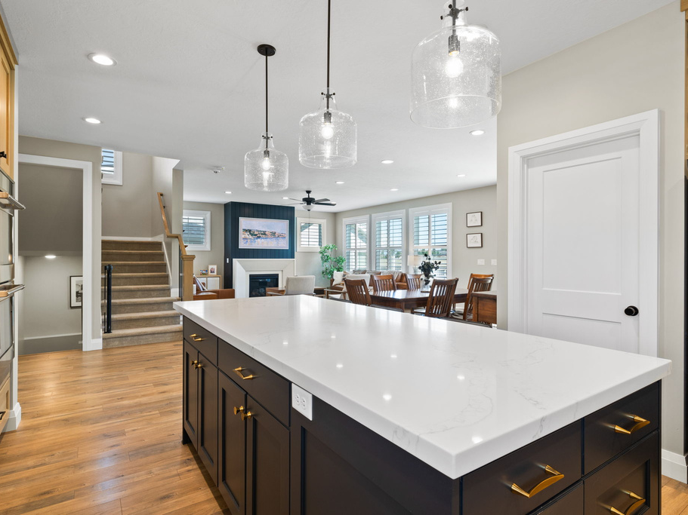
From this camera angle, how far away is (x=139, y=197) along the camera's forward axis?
7.57m

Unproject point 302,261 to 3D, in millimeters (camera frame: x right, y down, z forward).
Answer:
(-1240, 113, 11629)

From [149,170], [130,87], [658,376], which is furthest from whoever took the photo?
[149,170]

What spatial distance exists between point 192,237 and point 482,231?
22.9ft

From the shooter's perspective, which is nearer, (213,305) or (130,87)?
(213,305)

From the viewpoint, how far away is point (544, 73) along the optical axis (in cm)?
270

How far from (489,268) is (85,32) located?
6.78 m

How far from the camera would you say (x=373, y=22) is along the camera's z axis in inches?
89.7

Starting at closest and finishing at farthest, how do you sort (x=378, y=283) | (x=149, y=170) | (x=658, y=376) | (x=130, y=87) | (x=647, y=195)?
(x=658, y=376) → (x=647, y=195) → (x=130, y=87) → (x=378, y=283) → (x=149, y=170)

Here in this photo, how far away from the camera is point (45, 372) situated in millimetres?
3935

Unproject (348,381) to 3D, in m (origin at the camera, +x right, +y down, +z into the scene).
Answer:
(0.01, 0.30, 0.93)

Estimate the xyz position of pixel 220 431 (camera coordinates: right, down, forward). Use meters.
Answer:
(-0.54, 0.77, 1.72)

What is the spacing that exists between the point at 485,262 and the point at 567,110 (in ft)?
16.8

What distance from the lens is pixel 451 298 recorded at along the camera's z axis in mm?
4665

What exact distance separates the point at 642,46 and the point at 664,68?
201 mm

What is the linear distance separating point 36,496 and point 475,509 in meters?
2.25

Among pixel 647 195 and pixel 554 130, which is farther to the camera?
pixel 554 130

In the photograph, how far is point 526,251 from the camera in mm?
2822

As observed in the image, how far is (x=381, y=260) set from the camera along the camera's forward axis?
10210 mm

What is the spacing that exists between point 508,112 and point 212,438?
114 inches

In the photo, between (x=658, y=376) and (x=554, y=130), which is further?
(x=554, y=130)

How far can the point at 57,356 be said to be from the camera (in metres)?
4.55

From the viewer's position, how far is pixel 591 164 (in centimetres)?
248
